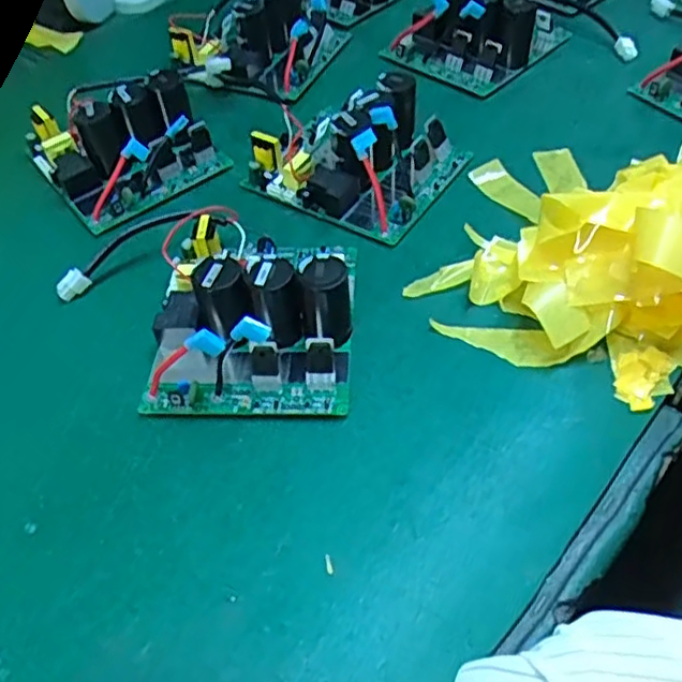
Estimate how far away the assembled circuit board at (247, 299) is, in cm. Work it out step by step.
Endpoints: (155, 318), (353, 318)
Actual size ~ 12.0 cm
Apparent size = 353 - 155 = 198 px
Focal length ~ 700 px
Depth = focal length * actual size / apparent size = 700 * 12.0 / 198 = 42.4 cm
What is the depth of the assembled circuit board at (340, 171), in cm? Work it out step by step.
Endpoints: (250, 191), (411, 74)
Actual size ~ 14.8 cm
Apparent size = sqrt((411 - 250)**2 + (191 - 74)**2) = 199 px
Depth = focal length * actual size / apparent size = 700 * 14.8 / 199 = 52.1 cm
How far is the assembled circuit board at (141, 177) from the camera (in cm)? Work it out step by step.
Endpoints: (30, 162), (186, 86)
Actual size ~ 13.3 cm
Apparent size = sqrt((186 - 30)**2 + (162 - 86)**2) = 174 px
Depth = focal length * actual size / apparent size = 700 * 13.3 / 174 = 53.5 cm
